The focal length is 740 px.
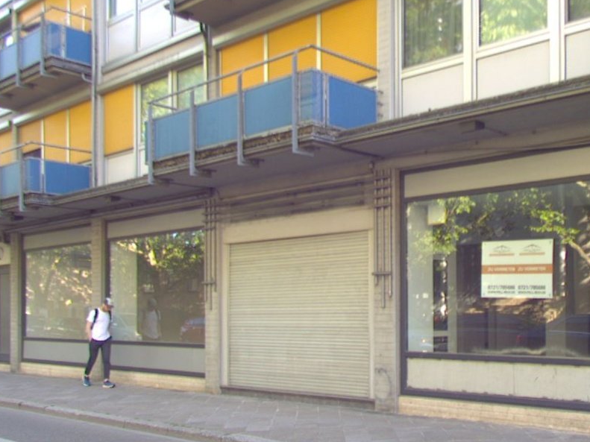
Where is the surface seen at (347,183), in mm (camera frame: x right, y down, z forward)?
(792, -528, 10964)

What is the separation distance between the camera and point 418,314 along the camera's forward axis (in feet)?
34.4

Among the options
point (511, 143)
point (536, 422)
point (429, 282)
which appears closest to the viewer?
point (536, 422)

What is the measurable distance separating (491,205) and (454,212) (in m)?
0.92

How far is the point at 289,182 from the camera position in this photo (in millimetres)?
12029

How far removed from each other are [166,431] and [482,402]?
13.9 ft

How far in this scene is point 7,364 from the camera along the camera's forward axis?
1926 centimetres

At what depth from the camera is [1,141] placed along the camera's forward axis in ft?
66.5

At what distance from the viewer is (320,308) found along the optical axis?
11.5 m

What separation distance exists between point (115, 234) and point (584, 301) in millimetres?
9714

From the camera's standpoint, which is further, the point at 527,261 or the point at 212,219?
the point at 212,219

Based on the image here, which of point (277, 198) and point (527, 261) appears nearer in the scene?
point (527, 261)

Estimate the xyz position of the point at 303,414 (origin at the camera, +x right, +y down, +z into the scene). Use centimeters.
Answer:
(13, 271, 1061)

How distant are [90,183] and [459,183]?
931 cm

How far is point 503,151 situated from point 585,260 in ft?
20.8

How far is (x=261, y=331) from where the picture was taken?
12.5m

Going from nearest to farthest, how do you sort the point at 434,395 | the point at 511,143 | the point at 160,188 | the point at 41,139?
1. the point at 511,143
2. the point at 434,395
3. the point at 160,188
4. the point at 41,139

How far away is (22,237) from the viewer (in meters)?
19.1

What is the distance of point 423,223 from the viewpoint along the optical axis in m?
10.7

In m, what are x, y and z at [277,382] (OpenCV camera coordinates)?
(-0.27, 2.57, 12.05)

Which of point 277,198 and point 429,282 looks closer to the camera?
point 429,282

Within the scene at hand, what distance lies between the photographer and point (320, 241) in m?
11.6

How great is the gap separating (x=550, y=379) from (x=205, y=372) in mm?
6709
